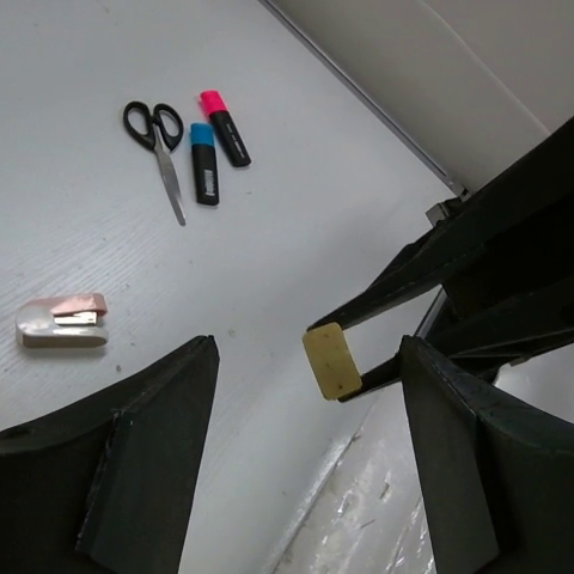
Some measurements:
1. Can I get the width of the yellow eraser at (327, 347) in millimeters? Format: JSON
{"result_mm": 13}
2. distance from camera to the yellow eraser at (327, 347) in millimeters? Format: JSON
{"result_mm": 145}
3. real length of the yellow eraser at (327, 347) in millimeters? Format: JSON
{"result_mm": 22}
